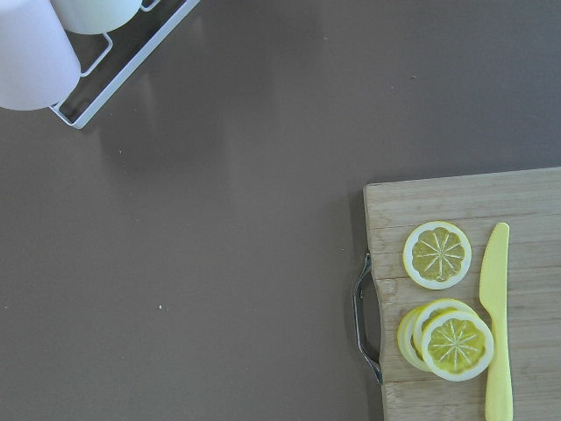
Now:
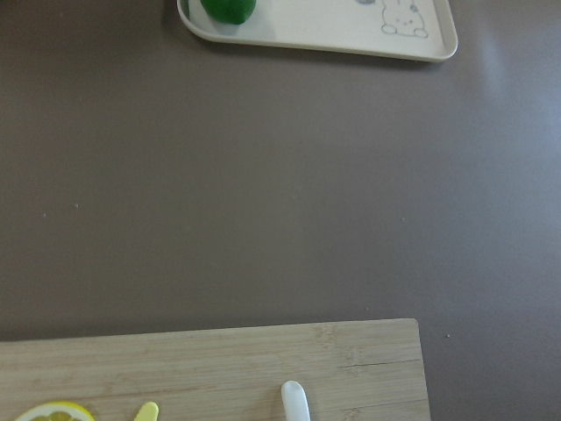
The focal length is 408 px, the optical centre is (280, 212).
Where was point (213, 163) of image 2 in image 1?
[521, 27]
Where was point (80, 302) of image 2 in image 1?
[430, 153]
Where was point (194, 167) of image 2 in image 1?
[504, 33]
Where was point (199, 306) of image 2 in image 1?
[524, 152]
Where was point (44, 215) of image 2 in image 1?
[393, 89]
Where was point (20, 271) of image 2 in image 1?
[385, 133]
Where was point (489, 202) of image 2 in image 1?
out of view
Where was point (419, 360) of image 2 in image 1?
out of view
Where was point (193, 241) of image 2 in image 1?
[512, 99]
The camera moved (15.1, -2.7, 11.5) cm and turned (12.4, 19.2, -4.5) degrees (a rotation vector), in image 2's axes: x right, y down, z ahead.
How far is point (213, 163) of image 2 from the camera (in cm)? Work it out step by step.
Match in image 1: (521, 27)
Lens distortion: small
Corrected for the turn = (521, 27) rotated by (-12.4, -19.2, 4.5) degrees = (361, 152)
Parallax in x = 361 - 213 = 148 px
Pixels from centre = 361 - 280 = 81 px
Depth = (focal length * move right - pixels from centre * move ahead) / parallax = (408 * 15.1 - 81 * 11.5) / 148 = (6160.8 - 931.5) / 148 = 5229.3 / 148 = 35.3 cm
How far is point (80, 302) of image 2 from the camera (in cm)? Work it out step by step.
Match in image 1: (430, 153)
Lens distortion: small
Corrected for the turn = (430, 153) rotated by (-12.4, -19.2, 4.5) degrees = (287, 249)
Parallax in x = 287 - 80 = 207 px
Pixels from centre = 287 - 280 = 7 px
Depth = (focal length * move right - pixels from centre * move ahead) / parallax = (408 * 15.1 - 7 * 11.5) / 207 = (6160.8 - 80.5) / 207 = 6080.3 / 207 = 29.4 cm
